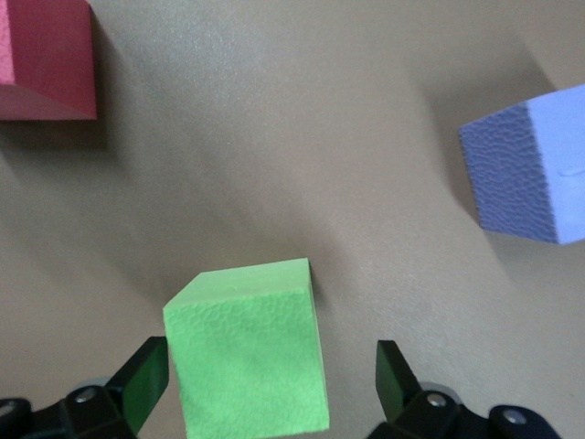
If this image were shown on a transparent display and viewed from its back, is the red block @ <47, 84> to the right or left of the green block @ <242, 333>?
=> right
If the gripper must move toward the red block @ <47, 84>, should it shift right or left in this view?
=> left
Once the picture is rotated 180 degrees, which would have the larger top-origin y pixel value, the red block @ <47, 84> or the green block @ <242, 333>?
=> the red block
